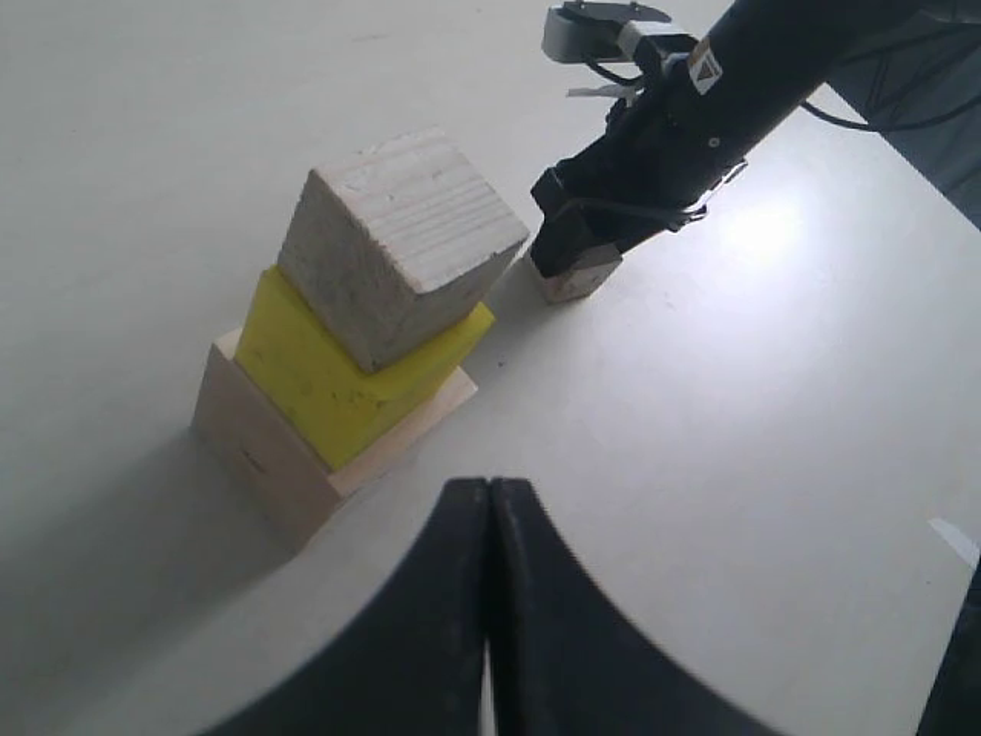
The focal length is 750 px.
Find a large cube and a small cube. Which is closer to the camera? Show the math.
Large cube: at (264, 445), depth ≈ 30.6 cm
Small cube: at (402, 239), depth ≈ 21.2 cm
Compare the depths: 21.2 < 30.6
Answer: small cube
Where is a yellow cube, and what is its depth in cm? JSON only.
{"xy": [341, 376], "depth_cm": 24.7}
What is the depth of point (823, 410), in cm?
53.5
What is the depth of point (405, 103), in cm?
52.0
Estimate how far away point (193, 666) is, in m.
0.304
